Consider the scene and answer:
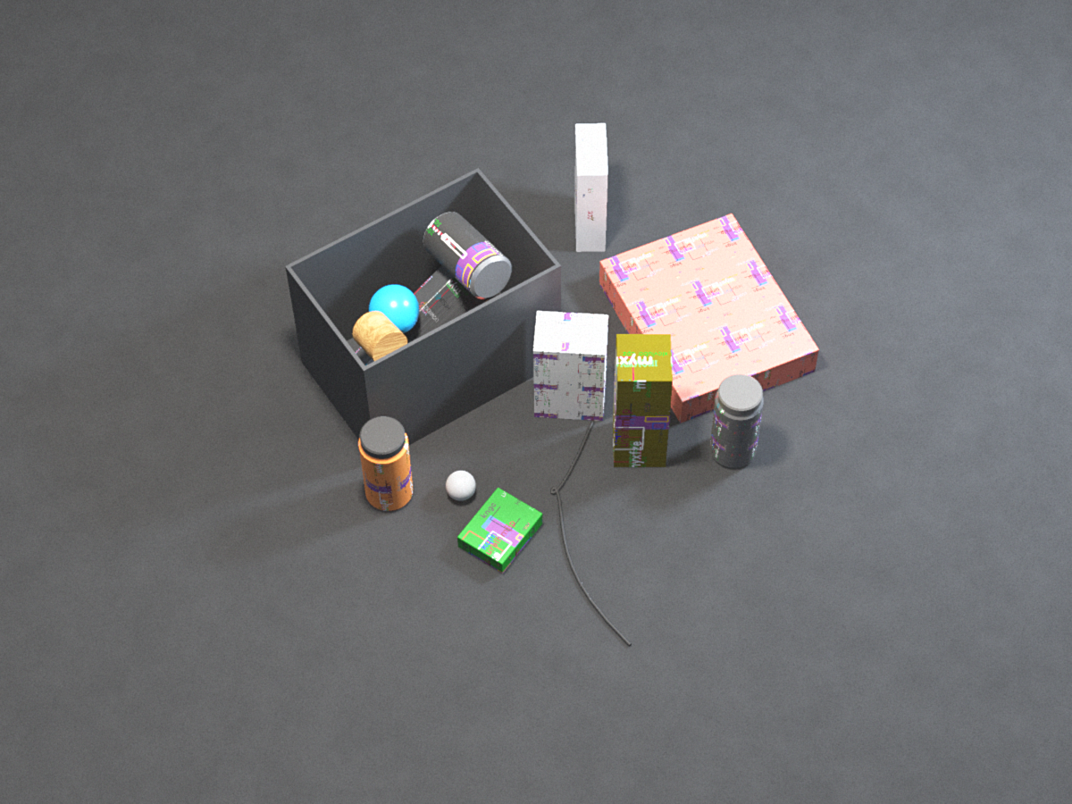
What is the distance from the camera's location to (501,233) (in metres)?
2.898

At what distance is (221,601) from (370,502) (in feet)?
0.773

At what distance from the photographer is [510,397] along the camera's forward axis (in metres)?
2.925

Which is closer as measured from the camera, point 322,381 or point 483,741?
point 483,741

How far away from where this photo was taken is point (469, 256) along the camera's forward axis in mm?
2782

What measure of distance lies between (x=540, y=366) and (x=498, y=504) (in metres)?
0.190

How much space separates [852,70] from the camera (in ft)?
10.688

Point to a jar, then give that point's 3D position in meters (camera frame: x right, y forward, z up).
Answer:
[385, 464], at (-0.193, 2.722, -0.080)

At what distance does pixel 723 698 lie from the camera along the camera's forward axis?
2669mm

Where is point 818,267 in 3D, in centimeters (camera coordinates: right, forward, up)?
(40.5, 304.6, 19.3)

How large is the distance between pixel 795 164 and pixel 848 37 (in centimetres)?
27.4

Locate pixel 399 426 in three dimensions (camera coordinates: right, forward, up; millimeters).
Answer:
(-175, 2728, -32)

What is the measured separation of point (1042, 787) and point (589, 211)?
39.27 inches

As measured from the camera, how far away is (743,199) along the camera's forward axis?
3.117 meters

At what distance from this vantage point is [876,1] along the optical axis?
10.952ft

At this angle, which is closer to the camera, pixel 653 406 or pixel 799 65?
pixel 653 406

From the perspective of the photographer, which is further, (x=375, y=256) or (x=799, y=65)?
(x=799, y=65)

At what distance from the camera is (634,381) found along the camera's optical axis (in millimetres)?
2691
